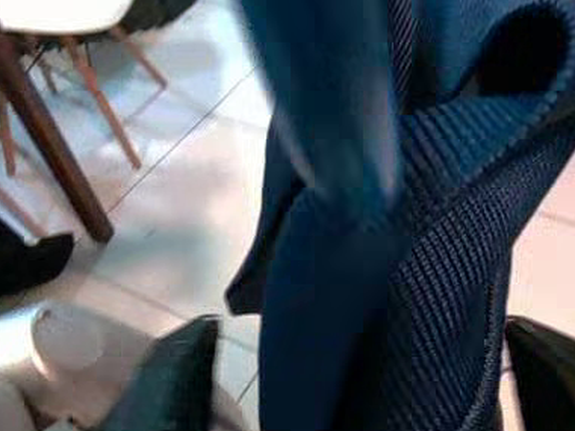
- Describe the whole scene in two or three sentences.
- A dark blue, ribbed piece of fabric hangs close to the camera, with dark, blurry gripper parts near the bottom of the view. Behind it is a pale tiled floor with thin dark lines between the tiles. Wooden furniture legs and part of a white seat show at the upper left, and a rounded whitish object is at the lower left.
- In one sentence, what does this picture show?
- It shows a close-up of dark blue ribbed fabric hanging over a light tiled floor, with wooden furniture legs in the background.
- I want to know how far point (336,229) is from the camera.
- Approx. 0.074 m.
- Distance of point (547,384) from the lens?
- Approx. 0.087 m.
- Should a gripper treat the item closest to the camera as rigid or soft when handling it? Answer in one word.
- Soft
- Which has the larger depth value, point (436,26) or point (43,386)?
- Point (43,386).
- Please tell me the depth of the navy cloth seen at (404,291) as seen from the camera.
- Approx. 0.079 m.
